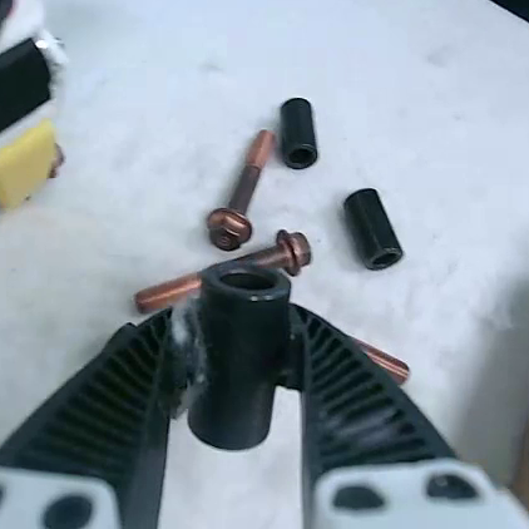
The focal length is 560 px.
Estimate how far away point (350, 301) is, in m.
0.251
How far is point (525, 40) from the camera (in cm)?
41.1
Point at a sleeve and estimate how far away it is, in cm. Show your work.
Location: (245, 305)
Edge pixels: (234, 261), (234, 450)
Apparent size = 450 − 261 = 189 px
Real size ≈ 4.3 cm
Depth = focal length × real size ÷ apparent size = 560 × 4.3 ÷ 189 = 12.7 cm
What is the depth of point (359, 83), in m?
0.346
